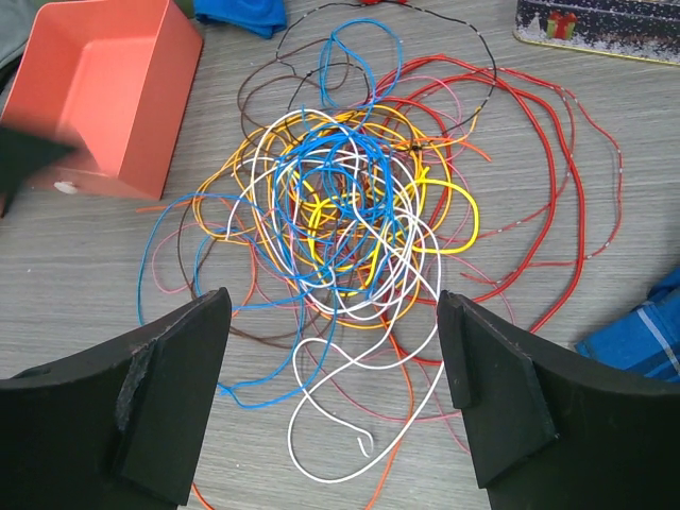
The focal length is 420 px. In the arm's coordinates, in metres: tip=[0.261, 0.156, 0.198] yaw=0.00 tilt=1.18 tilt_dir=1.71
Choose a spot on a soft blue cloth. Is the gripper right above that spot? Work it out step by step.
Soft blue cloth: at (260, 16)
Spot straight below the gripper: (416, 341)
Error right in the picture ≈ -0.129 m
Error up in the picture ≈ 0.308 m
Picture right, in the arm's axes = (cos(yaw), sin(yaw)) = (cos(0.00), sin(0.00)) = (1.000, 0.000)
Picture up, in the arm's axes = (-sin(yaw), cos(yaw)) = (0.000, 1.000)
Move = error right × picture right + error up × picture up = -0.129 × (1.000, 0.000) + 0.308 × (0.000, 1.000) = (-0.129, 0.308) m
Goal = tip + move = (0.261, 0.156) + (-0.129, 0.308) = (0.132, 0.464) m
Distance to move = √((-0.129)² + 0.308²) = 0.334 m
Lined up (within 0.02 m)? 0.334 ≥ 0.02, so no
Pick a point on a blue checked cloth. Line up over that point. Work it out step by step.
Blue checked cloth: at (641, 344)
Spot straight below the gripper: (416, 341)
Error right in the picture ≈ 0.139 m
Error up in the picture ≈ -0.007 m
Picture right, in the arm's axes = (cos(yaw), sin(yaw)) = (cos(0.00), sin(0.00)) = (1.000, 0.000)
Picture up, in the arm's axes = (-sin(yaw), cos(yaw)) = (0.000, 1.000)
Move = error right × picture right + error up × picture up = 0.139 × (1.000, 0.000) + (-0.007) × (0.000, 1.000) = (0.139, -0.007) m
Goal = tip + move = (0.261, 0.156) + (0.139, -0.007) = (0.400, 0.149) m
Distance to move = √(0.139² + (-0.007)²) = 0.139 m
Lined up before the move (within 0.02 m)? 0.139 ≥ 0.02, so no
